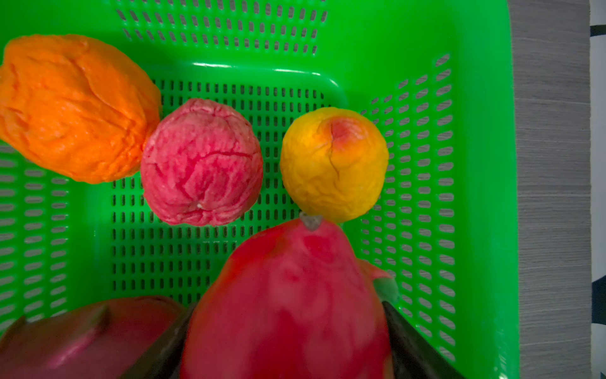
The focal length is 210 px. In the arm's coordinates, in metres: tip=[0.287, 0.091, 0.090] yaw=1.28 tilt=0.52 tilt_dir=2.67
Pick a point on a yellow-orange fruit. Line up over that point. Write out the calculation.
Yellow-orange fruit: at (334, 163)
Where the gripper would land: (284, 262)
Error right in the picture ≈ 0.020 m
Error up in the picture ≈ 0.065 m
Picture right, in the arm's axes = (cos(yaw), sin(yaw)) = (cos(1.28), sin(1.28)) = (0.287, 0.958)
Picture up, in the arm's axes = (-sin(yaw), cos(yaw)) = (-0.958, 0.287)
Move = error right · picture right + error up · picture up = 0.020 · (0.287, 0.958) + 0.065 · (-0.958, 0.287) = (-0.057, 0.038) m
New position = tip + move = (0.287, 0.091) + (-0.057, 0.038) = (0.230, 0.129) m
Distance to move = √((-0.057)² + 0.038²) = 0.069 m
Lined up before moving (within 0.02 m)? 0.069 ≥ 0.02, so no
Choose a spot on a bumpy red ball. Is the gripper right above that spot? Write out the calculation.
Bumpy red ball: at (201, 162)
Where the gripper would land: (284, 262)
Error right in the picture ≈ -0.044 m
Error up in the picture ≈ 0.063 m
Picture right, in the arm's axes = (cos(yaw), sin(yaw)) = (cos(1.28), sin(1.28)) = (0.287, 0.958)
Picture up, in the arm's axes = (-sin(yaw), cos(yaw)) = (-0.958, 0.287)
Move = error right · picture right + error up · picture up = -0.044 · (0.287, 0.958) + 0.063 · (-0.958, 0.287) = (-0.073, -0.024) m
New position = tip + move = (0.287, 0.091) + (-0.073, -0.024) = (0.214, 0.067) m
Distance to move = √((-0.073)² + (-0.024)²) = 0.077 m
Lined up (within 0.02 m)? 0.077 ≥ 0.02, so no
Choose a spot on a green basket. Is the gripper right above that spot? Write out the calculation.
Green basket: at (476, 163)
Where the gripper would land: (284, 262)
Error right in the picture ≈ 0.079 m
Error up in the picture ≈ 0.062 m
Picture right, in the arm's axes = (cos(yaw), sin(yaw)) = (cos(1.28), sin(1.28)) = (0.287, 0.958)
Picture up, in the arm's axes = (-sin(yaw), cos(yaw)) = (-0.958, 0.287)
Move = error right · picture right + error up · picture up = 0.079 · (0.287, 0.958) + 0.062 · (-0.958, 0.287) = (-0.037, 0.093) m
New position = tip + move = (0.287, 0.091) + (-0.037, 0.093) = (0.250, 0.184) m
Distance to move = √((-0.037)² + 0.093²) = 0.100 m
Lined up (within 0.02 m)? 0.100 ≥ 0.02, so no
